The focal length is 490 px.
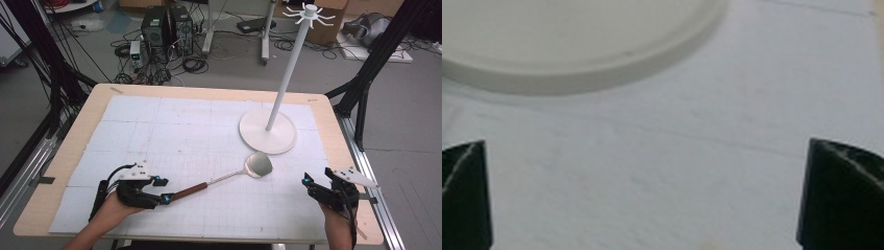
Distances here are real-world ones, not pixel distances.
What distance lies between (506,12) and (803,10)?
0.171 meters

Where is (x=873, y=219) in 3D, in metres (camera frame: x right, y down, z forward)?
(0.034, 0.016, 0.085)

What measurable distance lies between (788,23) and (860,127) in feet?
0.272

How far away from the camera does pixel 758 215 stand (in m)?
0.196

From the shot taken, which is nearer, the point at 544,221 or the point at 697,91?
the point at 544,221

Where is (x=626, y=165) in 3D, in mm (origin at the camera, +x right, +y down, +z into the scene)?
(-16, 17, 208)

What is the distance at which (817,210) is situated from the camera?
0.101 m

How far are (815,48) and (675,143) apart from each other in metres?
0.107

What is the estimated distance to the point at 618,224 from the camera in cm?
18.6

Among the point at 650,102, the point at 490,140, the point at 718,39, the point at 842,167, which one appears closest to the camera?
the point at 842,167

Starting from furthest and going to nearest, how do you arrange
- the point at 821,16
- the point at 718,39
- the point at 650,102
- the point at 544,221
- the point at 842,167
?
the point at 821,16 > the point at 718,39 > the point at 650,102 > the point at 544,221 > the point at 842,167

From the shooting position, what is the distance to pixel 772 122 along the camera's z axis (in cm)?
23.3

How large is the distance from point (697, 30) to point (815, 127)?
78mm

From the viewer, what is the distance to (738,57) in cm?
26.6

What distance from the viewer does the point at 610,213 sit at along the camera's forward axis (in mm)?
190

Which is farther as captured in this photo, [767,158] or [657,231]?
[767,158]

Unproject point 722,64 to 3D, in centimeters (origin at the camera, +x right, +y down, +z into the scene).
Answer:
(3.0, -3.1, 26.1)

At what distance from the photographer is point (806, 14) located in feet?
0.987

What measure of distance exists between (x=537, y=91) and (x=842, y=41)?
0.547 ft

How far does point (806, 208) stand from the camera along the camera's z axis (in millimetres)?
108

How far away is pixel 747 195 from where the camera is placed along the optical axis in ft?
0.664

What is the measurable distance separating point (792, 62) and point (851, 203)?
0.186 m

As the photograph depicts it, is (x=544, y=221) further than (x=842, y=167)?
Yes
